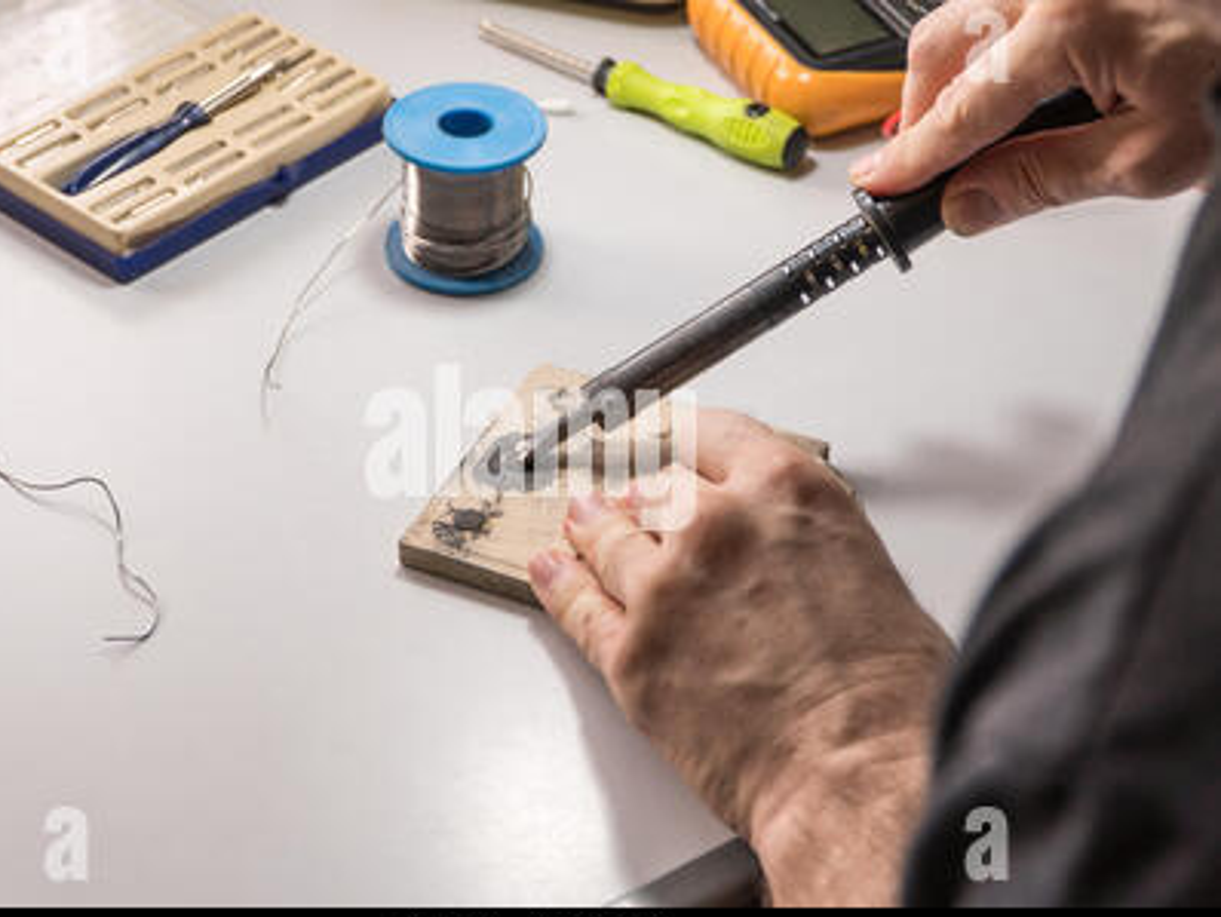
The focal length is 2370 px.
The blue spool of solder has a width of 4.0 cm.
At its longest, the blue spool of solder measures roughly 6.1 cm.
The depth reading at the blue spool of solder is 67.8 cm.
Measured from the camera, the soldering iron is 64.0 cm away.
